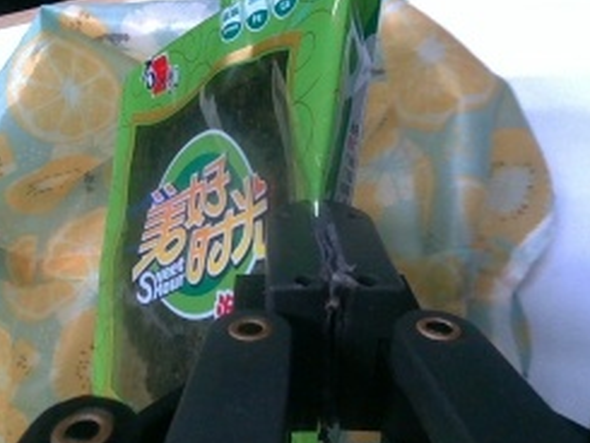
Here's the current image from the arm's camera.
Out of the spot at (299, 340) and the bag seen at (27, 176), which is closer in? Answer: spot at (299, 340)
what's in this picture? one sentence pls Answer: A black gripper is at a green packet with Chinese lettering, with a citrus- and kiwi-patterned item behind it on a white surface.
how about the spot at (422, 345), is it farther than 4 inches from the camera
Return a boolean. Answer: False
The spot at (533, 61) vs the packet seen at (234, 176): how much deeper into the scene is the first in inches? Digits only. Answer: 5.5
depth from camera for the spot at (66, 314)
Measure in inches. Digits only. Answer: 9.2
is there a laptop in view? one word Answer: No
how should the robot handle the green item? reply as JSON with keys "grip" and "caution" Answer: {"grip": "light pinch on the edge of the packet", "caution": "avoid squeezing hard, the packaging and contents could get crushed"}
